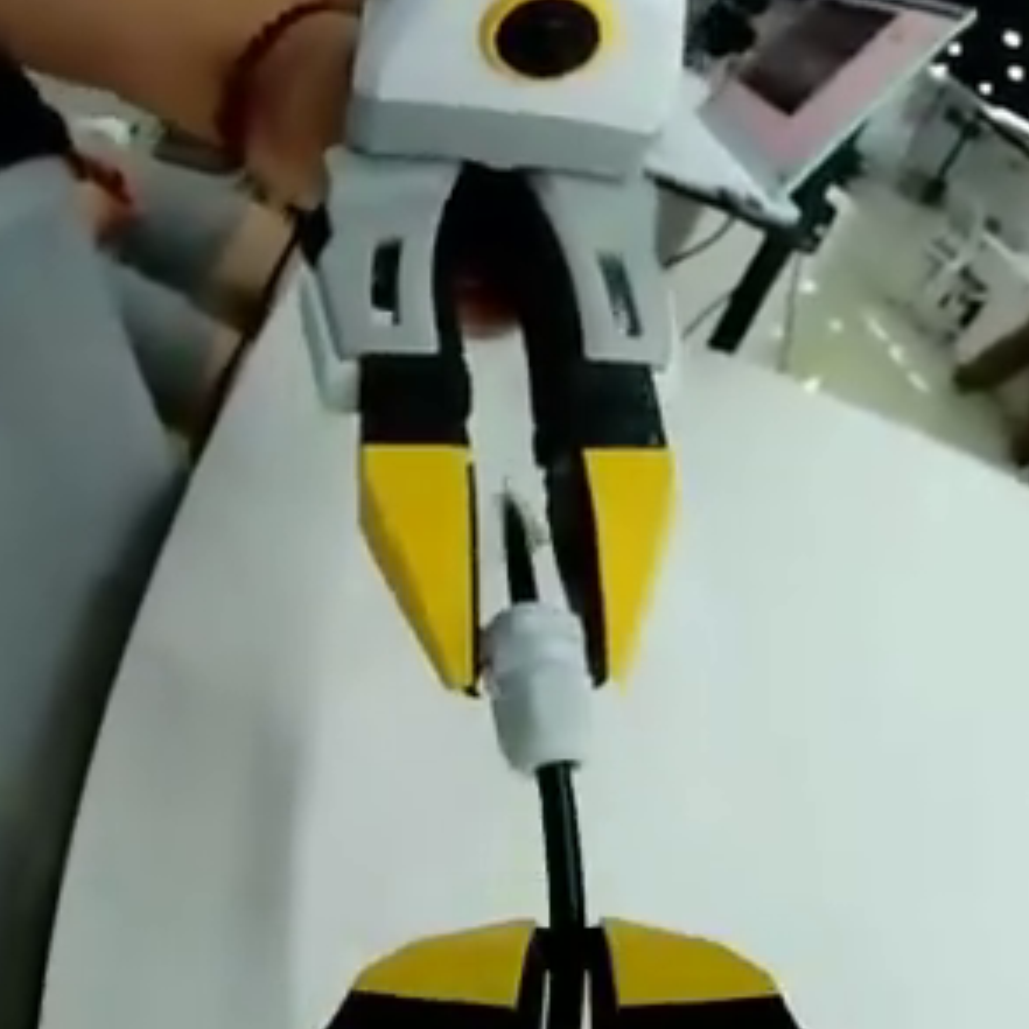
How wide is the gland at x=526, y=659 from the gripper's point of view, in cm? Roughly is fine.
2
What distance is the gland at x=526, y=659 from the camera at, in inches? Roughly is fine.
5
